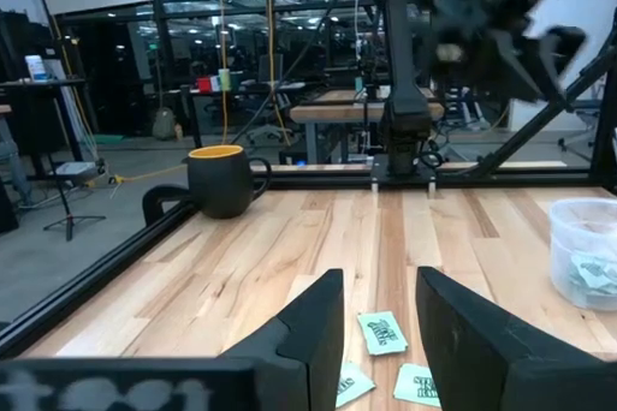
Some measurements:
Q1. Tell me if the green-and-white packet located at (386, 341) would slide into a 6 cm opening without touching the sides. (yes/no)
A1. yes

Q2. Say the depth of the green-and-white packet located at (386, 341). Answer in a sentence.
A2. The distance from the camera to the green-and-white packet located at (386, 341) is 34.9 cm.

